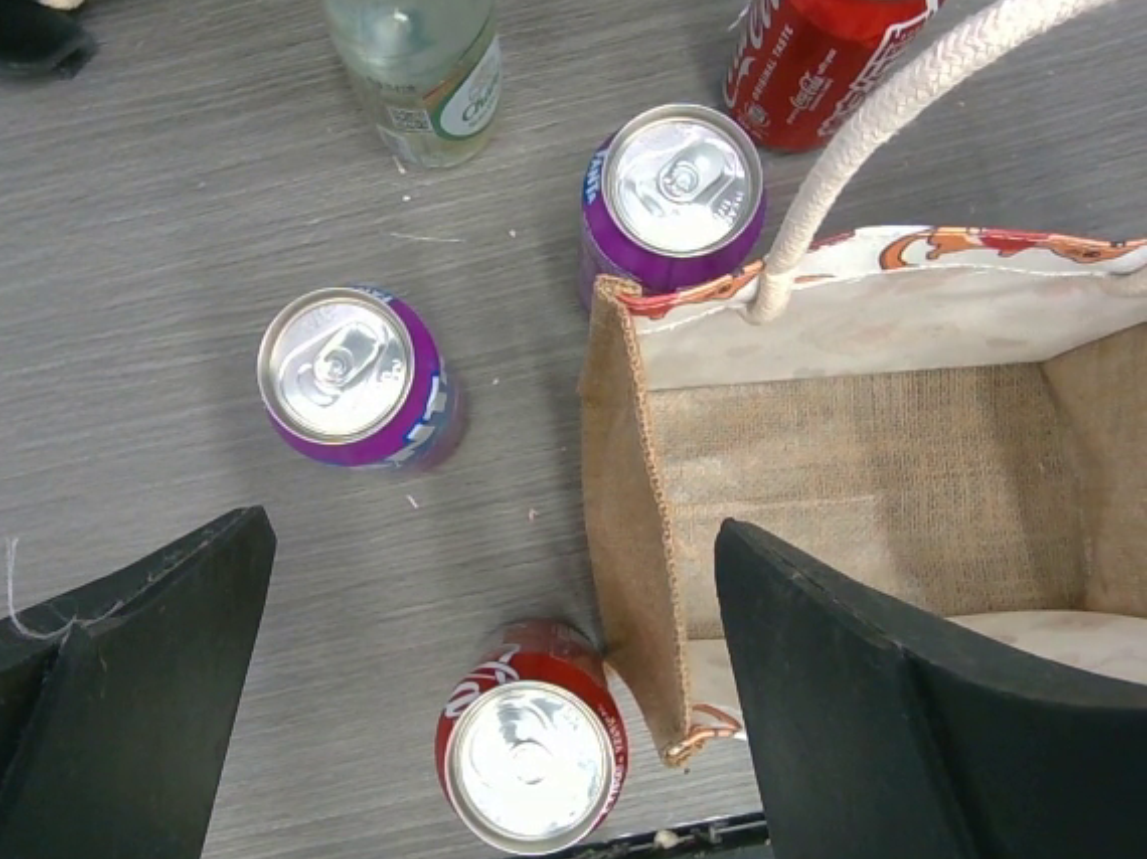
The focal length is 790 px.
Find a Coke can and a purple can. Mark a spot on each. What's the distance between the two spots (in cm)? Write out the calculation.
Coke can: at (532, 737), depth ≈ 25.0 cm
Purple can: at (675, 198), depth ≈ 26.6 cm
Gap in the image plane ≈ 18.3 cm
Depth gap = 26.6 − 25.0 = 1.6 cm
Straight-line distance = √(gap in the image plane² + depth gap²) = √(18.3² + 1.6²) = 18.4 cm
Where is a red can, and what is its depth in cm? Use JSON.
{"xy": [832, 17], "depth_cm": 28.2}
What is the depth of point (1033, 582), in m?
0.353
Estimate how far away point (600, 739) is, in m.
0.249
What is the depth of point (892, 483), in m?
0.362
